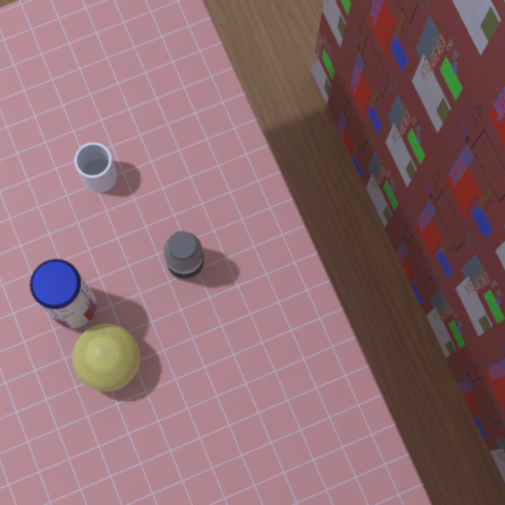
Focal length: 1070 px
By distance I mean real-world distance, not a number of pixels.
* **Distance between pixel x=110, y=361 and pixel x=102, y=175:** 21.2 cm
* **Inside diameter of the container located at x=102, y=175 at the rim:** 3.6 cm
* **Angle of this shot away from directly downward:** 13°
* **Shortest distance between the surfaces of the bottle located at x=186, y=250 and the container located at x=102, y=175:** 10.4 cm
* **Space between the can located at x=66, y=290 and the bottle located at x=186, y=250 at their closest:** 9.0 cm
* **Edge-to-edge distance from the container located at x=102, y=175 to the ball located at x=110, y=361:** 16.3 cm
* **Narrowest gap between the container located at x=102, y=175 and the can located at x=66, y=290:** 11.0 cm
